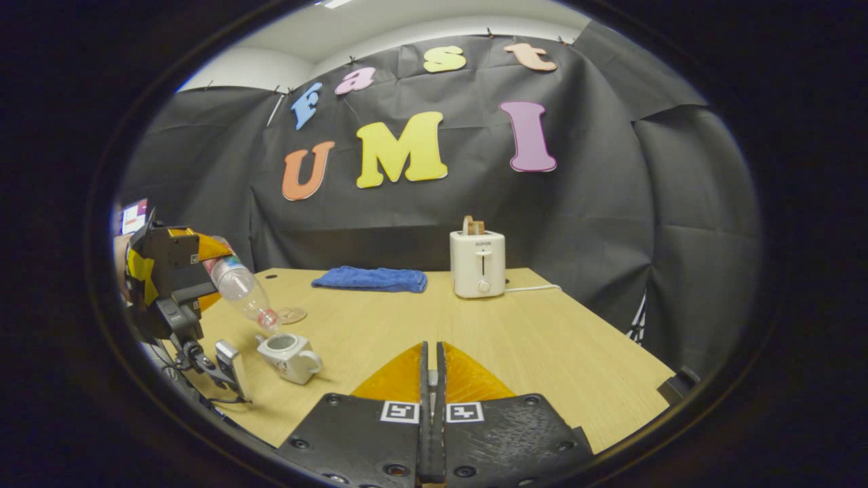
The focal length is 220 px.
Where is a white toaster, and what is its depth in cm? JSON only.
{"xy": [477, 263], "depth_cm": 48.6}
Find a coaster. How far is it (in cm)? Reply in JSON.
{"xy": [291, 314], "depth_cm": 38.7}
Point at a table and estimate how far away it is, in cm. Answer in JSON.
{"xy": [542, 339], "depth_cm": 29.1}
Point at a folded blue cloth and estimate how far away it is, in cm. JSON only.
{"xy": [370, 278], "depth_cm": 63.4}
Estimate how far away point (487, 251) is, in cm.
47.7
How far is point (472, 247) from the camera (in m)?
0.48
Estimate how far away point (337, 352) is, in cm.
27.9
